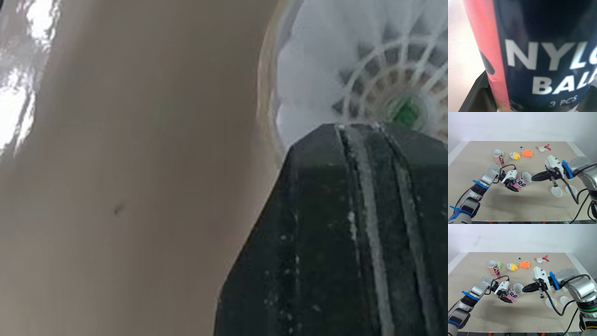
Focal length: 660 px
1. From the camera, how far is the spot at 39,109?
The camera is 0.288 metres from the spot at 39,109.
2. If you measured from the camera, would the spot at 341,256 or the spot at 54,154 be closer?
Closer: the spot at 341,256
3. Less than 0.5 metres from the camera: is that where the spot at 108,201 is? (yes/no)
yes
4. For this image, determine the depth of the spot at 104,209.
About 0.266 metres.
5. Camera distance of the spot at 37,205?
The spot at 37,205 sits about 0.270 metres away.
